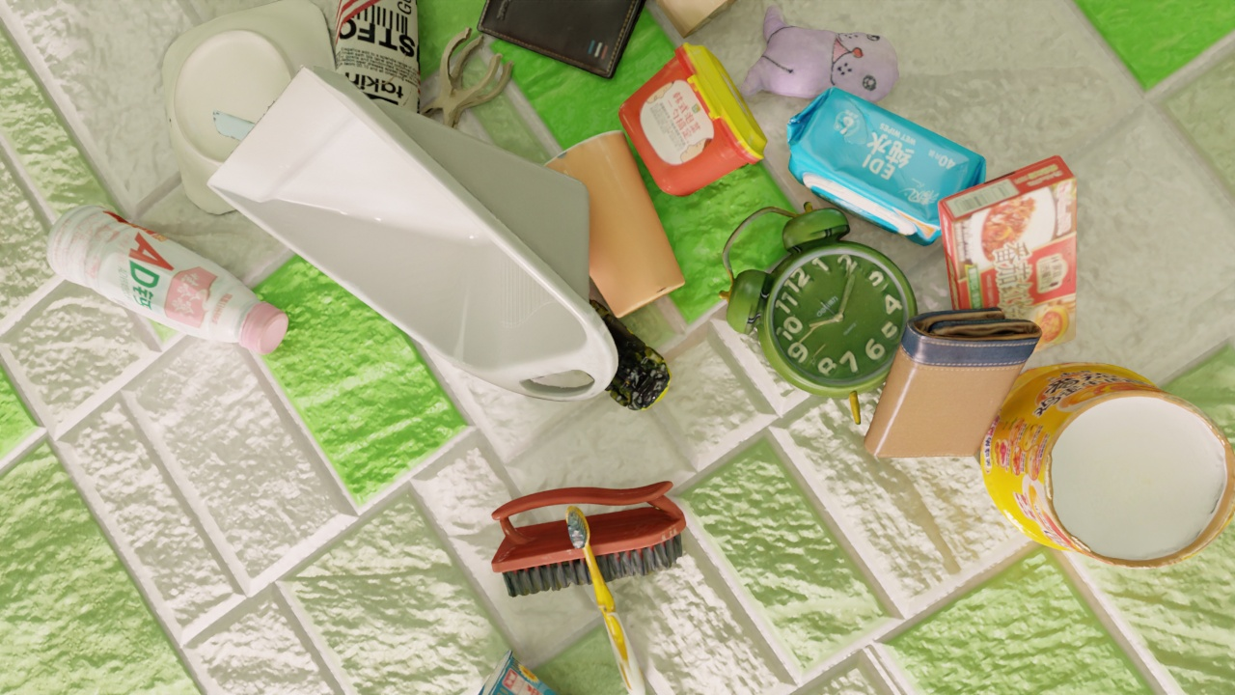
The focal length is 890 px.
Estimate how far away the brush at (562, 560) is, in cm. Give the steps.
Opposite edges: (492, 559), (685, 525)
True span parallel to the image plane: about 14.8 cm
Span in the image = sqrt((685 - 492)^2 + (559 - 525)^2) = 196 px
Distance from the camera = focal length * true span / span in the image = 890 * 14.8 / 196 = 67.2 cm
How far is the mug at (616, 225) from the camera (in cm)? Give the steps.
Opposite edges: (580, 141), (649, 303)
True span parallel to the image plane: about 13.1 cm
Span in the image = sqrt((649 - 580)^2 + (303 - 141)^2) = 176 px
Distance from the camera = focal length * true span / span in the image = 890 * 13.1 / 176 = 66.2 cm
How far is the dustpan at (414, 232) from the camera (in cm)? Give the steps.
Opposite edges: (223, 162), (619, 362)
True span parallel to the image plane: about 30.1 cm
Span in the image = sqrt((619 - 223)^2 + (362 - 162)^2) = 444 px
Distance from the camera = focal length * true span / span in the image = 890 * 30.1 / 444 = 60.3 cm
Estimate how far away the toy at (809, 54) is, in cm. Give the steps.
Opposite edges: (763, 37), (899, 76)
True span parallel to the image plane: about 10.3 cm
Span in the image = sqrt((899 - 763)^2 + (76 - 37)^2) = 141 px
Distance from the camera = focal length * true span / span in the image = 890 * 10.3 / 141 = 65.0 cm
